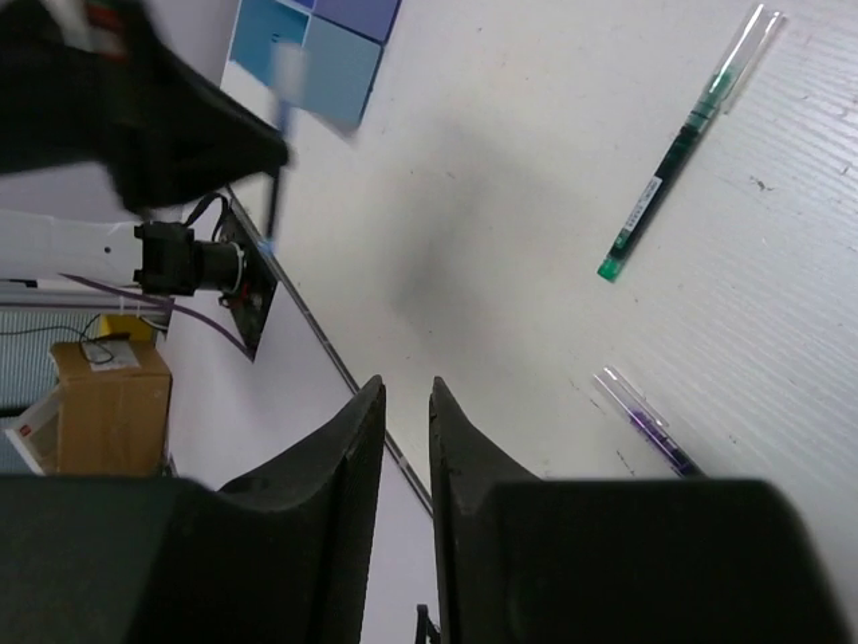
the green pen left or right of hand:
right
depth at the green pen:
24.8 cm
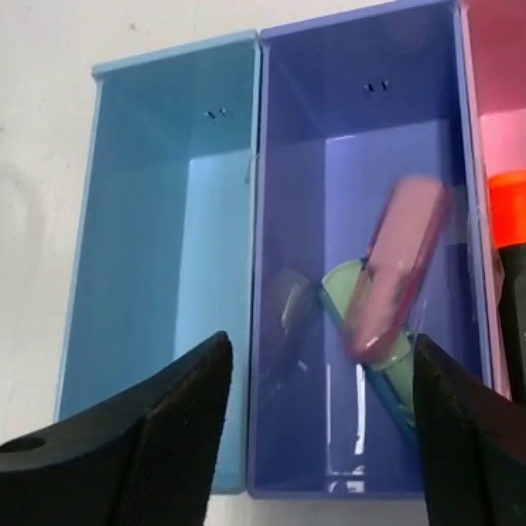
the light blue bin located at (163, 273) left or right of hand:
left
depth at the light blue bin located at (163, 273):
25.9 cm
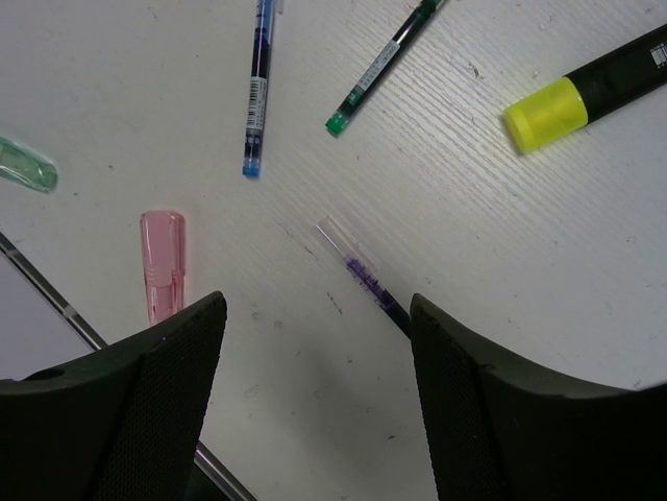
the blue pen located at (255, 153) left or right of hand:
left
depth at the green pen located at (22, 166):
28.4 cm
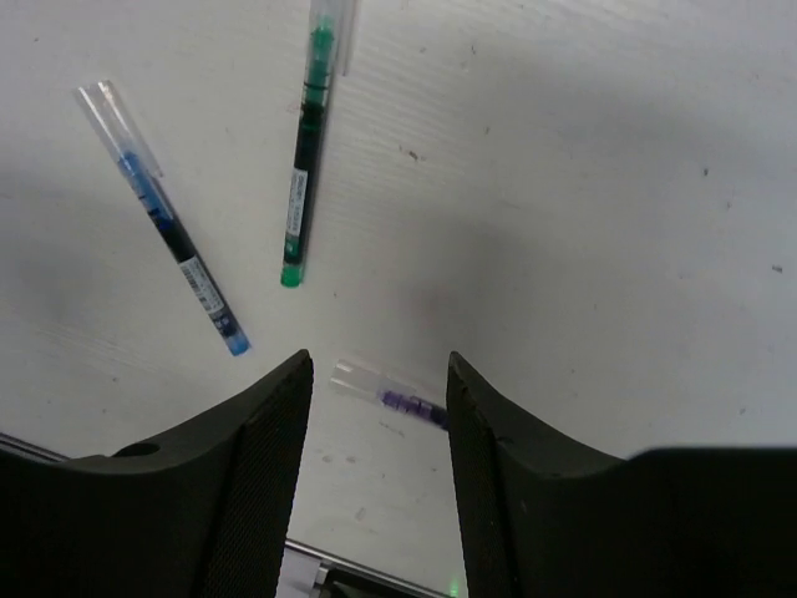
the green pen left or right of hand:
left
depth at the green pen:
21.0 cm
